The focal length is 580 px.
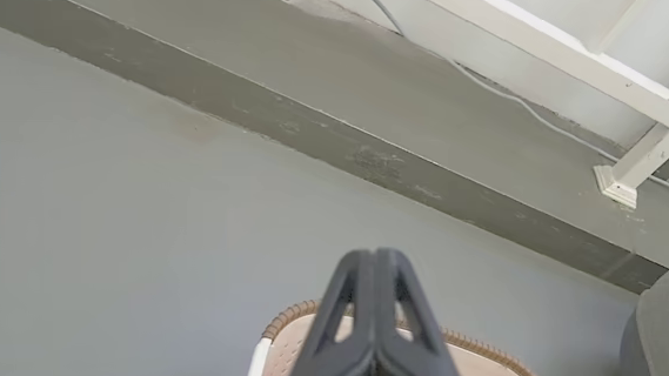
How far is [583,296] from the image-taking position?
85.0 centimetres

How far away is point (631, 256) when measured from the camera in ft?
2.849

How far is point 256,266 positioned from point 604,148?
2.451 feet

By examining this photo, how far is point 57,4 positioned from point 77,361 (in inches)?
17.51

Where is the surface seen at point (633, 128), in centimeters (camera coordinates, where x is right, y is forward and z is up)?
(57.0, 108.6, 11.4)

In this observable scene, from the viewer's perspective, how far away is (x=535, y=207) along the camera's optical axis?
2.732 ft

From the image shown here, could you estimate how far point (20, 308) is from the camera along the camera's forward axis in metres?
0.510

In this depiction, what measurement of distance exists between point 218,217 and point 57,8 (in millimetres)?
325

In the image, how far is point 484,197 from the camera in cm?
82.6

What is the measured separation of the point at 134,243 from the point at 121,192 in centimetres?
7.1

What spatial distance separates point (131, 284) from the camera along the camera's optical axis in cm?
56.8

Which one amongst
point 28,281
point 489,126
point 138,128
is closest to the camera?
point 28,281

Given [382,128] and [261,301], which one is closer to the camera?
[261,301]

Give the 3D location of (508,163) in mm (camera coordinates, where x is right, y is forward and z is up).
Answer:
(267, 881, 37)

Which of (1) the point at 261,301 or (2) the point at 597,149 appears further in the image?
(2) the point at 597,149

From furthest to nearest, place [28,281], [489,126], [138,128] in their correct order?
[489,126]
[138,128]
[28,281]

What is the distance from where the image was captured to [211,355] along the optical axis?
54.9 centimetres

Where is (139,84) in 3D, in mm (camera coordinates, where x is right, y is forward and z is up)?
(-254, 768, 135)

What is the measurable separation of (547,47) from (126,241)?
60.7 centimetres

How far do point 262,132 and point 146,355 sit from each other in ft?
1.195

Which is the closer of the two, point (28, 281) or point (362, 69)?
point (28, 281)

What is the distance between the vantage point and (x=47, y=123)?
0.665 meters

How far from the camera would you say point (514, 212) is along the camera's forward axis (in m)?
0.834
